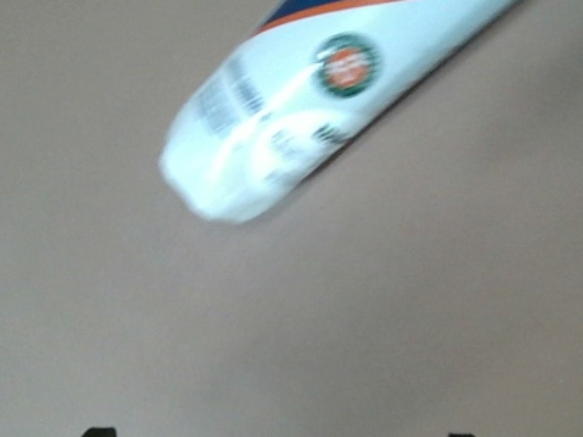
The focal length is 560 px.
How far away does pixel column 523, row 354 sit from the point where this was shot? Around 34.2 cm.
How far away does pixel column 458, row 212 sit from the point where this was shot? Around 32.8 cm.
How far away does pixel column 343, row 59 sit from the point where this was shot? Around 24.9 cm.
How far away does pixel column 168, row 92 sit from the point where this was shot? Around 36.8 cm.
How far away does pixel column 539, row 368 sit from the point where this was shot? Around 34.1 cm.
